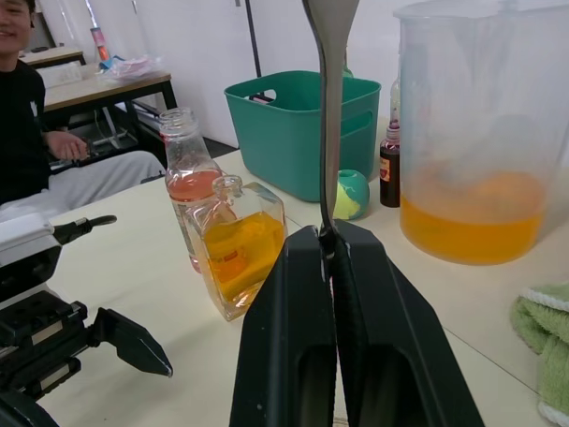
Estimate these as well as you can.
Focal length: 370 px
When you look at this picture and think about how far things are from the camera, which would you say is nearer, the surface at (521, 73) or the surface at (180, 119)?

the surface at (521, 73)

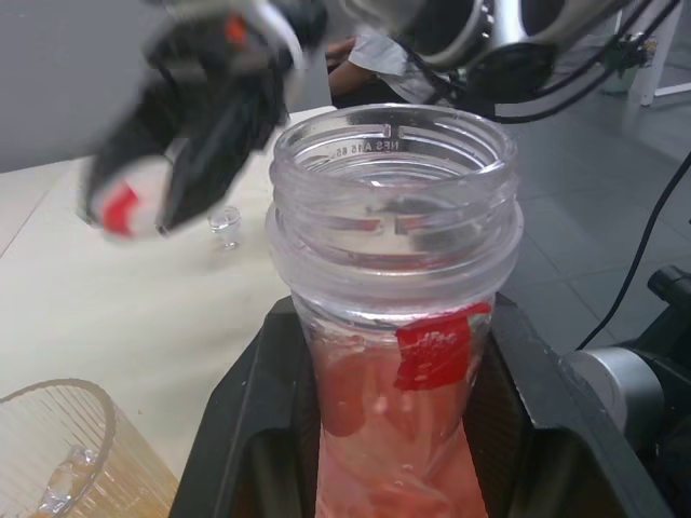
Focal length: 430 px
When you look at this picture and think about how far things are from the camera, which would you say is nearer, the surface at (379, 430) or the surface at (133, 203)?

the surface at (379, 430)

